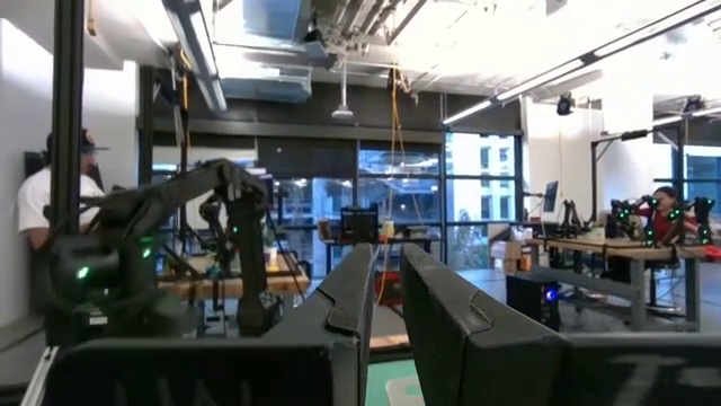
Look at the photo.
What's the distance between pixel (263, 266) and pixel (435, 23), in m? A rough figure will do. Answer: 3.56
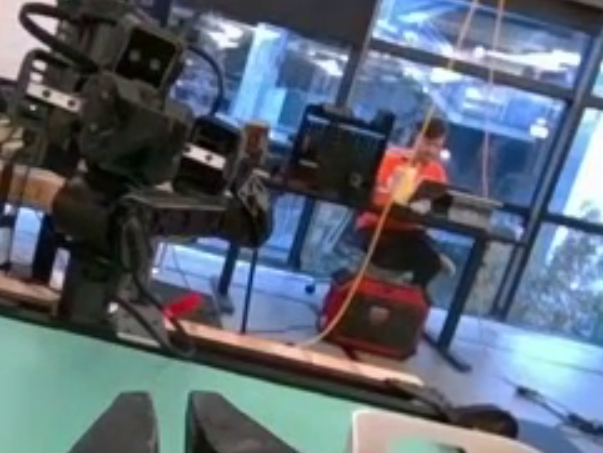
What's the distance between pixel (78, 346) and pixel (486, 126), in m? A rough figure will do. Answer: 4.71
